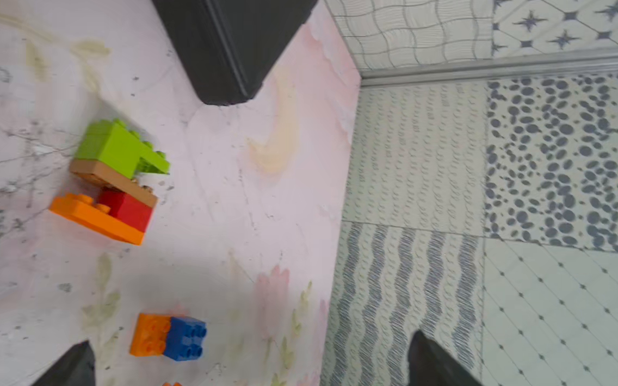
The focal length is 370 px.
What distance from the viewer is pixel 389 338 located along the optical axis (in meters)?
0.805

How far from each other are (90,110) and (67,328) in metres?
0.153

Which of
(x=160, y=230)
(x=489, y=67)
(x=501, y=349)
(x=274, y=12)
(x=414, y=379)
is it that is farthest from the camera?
(x=489, y=67)

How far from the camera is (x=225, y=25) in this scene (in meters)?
0.297

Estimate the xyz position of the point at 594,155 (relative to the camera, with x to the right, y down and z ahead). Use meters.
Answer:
(0.500, -0.069, 0.737)

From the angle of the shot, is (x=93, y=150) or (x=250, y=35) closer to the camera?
(x=93, y=150)

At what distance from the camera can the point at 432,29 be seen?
2.438ft

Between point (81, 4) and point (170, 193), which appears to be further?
point (170, 193)

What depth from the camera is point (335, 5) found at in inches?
27.99

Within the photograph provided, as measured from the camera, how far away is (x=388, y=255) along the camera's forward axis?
0.839 meters

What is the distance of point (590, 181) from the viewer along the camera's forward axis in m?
0.732

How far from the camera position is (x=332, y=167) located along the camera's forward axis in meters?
0.737

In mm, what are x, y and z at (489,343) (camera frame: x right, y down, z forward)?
(312, 247, 738)

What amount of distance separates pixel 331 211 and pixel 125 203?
0.518 m

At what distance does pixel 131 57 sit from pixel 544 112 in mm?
779

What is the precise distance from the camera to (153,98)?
0.309 meters

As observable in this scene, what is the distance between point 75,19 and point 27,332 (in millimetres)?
207

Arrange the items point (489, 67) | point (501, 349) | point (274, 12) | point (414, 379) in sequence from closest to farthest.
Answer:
point (414, 379) → point (274, 12) → point (501, 349) → point (489, 67)

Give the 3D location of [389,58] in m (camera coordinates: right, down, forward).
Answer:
(0.180, -0.294, 0.863)

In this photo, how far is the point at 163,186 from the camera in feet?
1.082

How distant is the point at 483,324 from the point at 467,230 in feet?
0.526

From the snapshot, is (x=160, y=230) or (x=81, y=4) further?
(x=160, y=230)

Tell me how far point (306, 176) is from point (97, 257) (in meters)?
0.394
